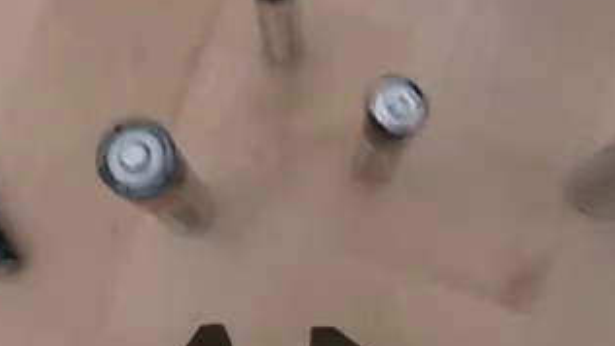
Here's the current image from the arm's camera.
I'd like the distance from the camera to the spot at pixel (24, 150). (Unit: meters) 0.158m.
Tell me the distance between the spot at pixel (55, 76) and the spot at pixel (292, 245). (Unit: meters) 0.077m.
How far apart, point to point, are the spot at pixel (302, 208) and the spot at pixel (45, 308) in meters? 0.068m.
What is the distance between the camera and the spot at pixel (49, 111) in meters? 0.160m.
